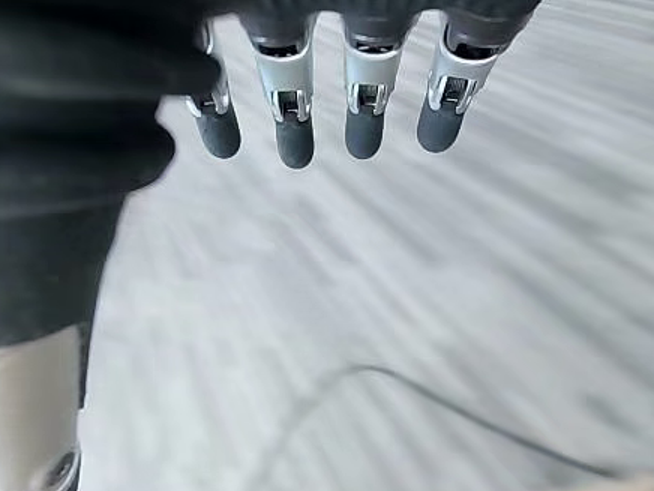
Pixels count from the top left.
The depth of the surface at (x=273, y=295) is 106 cm.
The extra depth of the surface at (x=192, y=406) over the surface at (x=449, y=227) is 38 cm.
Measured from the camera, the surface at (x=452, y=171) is 83 cm away.
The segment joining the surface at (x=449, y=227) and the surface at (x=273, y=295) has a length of 43 cm.
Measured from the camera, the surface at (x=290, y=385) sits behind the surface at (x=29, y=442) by 89 cm.
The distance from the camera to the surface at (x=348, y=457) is 85 cm.
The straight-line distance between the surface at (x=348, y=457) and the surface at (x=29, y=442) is 84 cm.
